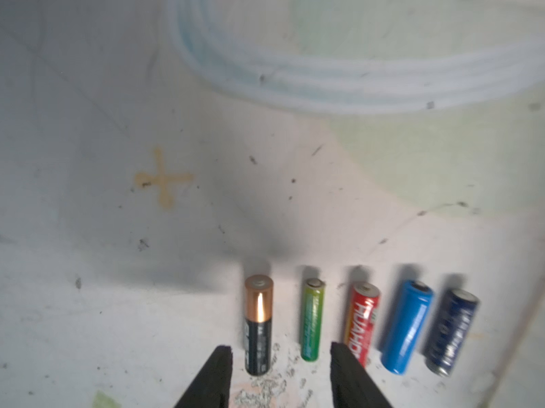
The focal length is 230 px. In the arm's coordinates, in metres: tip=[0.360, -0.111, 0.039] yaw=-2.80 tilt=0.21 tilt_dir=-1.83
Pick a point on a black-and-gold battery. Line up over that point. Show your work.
Black-and-gold battery: pixel (258, 325)
Where the gripper would land: (275, 303)
Error right in the image ≈ -0.009 m
Error up in the image ≈ -0.002 m
Image right, in the arm's axes = (cos(yaw), sin(yaw)) = (cos(-2.80), sin(-2.80)) = (-0.942, -0.335)
Image up, in the arm's axes = (-sin(yaw), cos(yaw)) = (0.335, -0.942)
Move = error right × image right + error up × image up = -0.009 × (-0.942, -0.335) + (-0.002) × (0.335, -0.942) = (0.008, 0.005) m
New position = tip + move = (0.360, -0.111) + (0.008, 0.005) = (0.368, -0.106) m
Length of the move = √(0.008² + 0.005²) = 0.009 m
Lined up already (within 0.02 m)? 0.009 < 0.02, so yes
